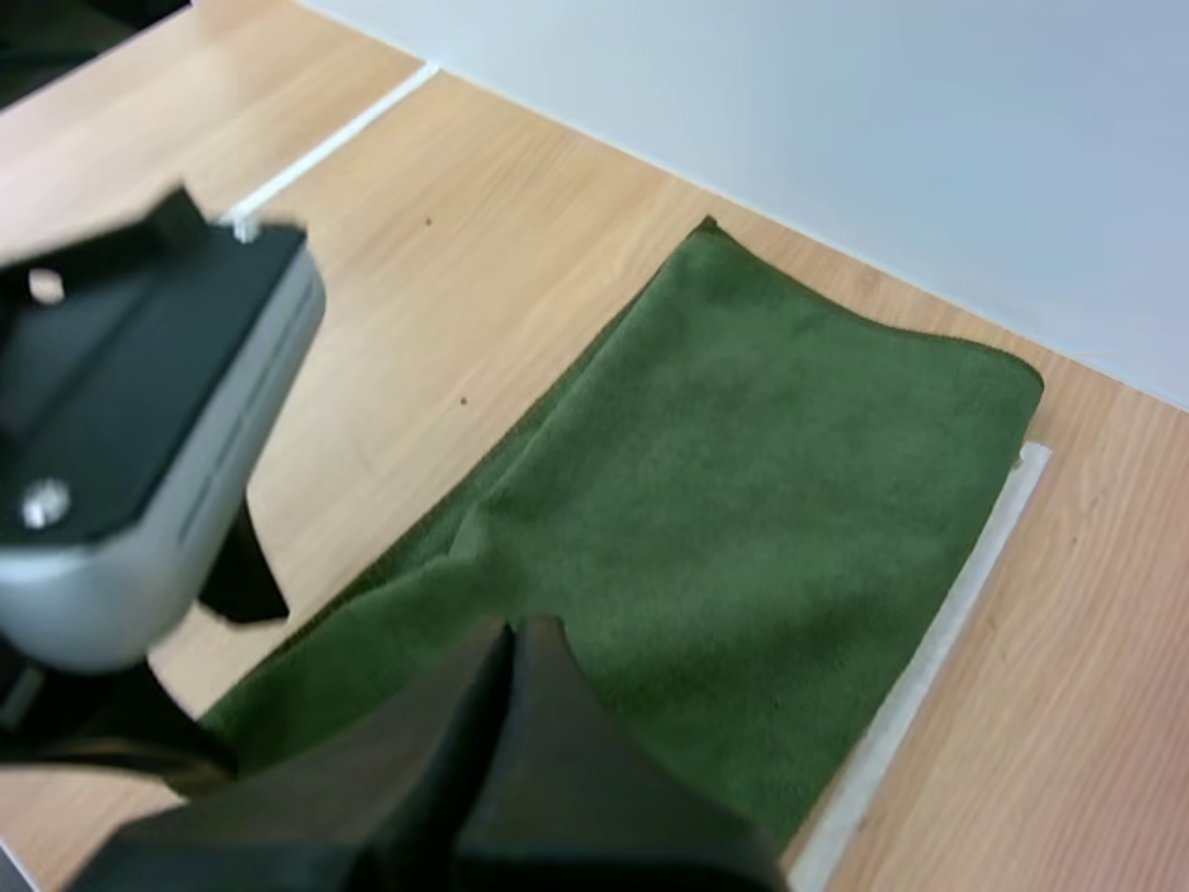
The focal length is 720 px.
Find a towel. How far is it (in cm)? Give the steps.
Position in the image: (781, 484)
Opposite edges: (507, 437), (836, 770)
Apparent size = sqrt((836 - 507)**2 + (770 - 437)**2) = 468 px
Physical size ~ 19.7 cm
Depth = focal length * physical size / apparent size = 720 * 19.7 / 468 = 30.3 cm
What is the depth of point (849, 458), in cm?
31.9
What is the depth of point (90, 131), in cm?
47.7
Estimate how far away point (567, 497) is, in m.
0.316
